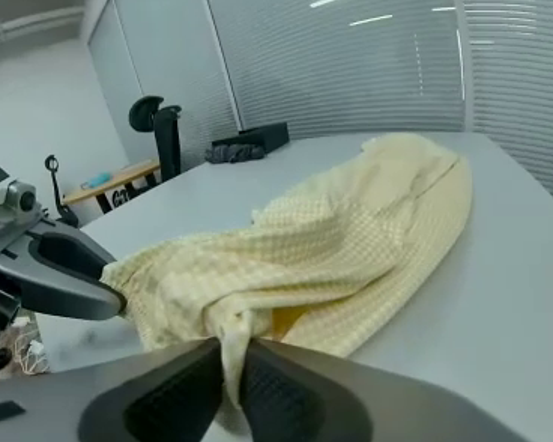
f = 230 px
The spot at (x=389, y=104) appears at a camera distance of seventy-eight centimetres.
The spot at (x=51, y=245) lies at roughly fourteen centimetres from the camera.
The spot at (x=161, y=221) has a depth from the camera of forty-three centimetres.
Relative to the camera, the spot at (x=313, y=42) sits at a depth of eighty centimetres.
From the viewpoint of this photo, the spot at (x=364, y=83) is seventy-nine centimetres away.
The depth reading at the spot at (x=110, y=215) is fifty-five centimetres.
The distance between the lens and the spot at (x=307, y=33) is seventy-nine centimetres.
